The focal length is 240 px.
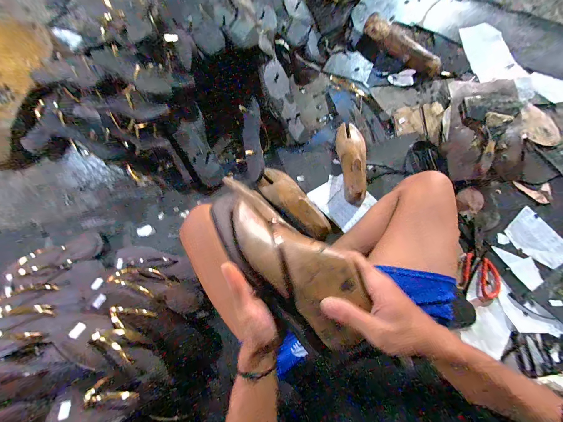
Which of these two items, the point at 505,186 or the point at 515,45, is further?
the point at 515,45

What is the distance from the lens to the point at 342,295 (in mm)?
273

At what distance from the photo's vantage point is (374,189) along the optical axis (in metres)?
0.644

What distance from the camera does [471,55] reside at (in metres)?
0.771

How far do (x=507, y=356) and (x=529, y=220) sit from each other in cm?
34.1

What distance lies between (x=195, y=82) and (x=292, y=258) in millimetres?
539

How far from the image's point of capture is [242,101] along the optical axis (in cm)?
63.9

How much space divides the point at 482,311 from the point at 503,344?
0.080 m

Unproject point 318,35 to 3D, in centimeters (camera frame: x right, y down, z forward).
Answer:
(11.3, -53.9, 73.7)

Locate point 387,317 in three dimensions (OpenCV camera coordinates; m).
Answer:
(0.117, 0.118, 0.266)

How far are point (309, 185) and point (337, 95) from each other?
0.936 ft

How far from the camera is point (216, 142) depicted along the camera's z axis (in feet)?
2.158

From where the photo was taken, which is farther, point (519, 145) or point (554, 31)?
point (554, 31)

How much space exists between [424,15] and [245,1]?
0.576m

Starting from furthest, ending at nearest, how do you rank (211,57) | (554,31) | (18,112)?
(554,31) → (18,112) → (211,57)

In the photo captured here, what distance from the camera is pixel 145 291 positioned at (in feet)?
1.723

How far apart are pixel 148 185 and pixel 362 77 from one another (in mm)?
709

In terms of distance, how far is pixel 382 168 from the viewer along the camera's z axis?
2.152 ft

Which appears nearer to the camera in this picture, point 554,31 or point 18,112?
point 18,112

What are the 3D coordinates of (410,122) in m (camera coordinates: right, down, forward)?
(0.365, -0.251, 0.682)

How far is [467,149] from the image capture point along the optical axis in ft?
1.992

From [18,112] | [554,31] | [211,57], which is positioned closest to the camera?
[211,57]

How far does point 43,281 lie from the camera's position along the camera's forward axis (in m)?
0.570
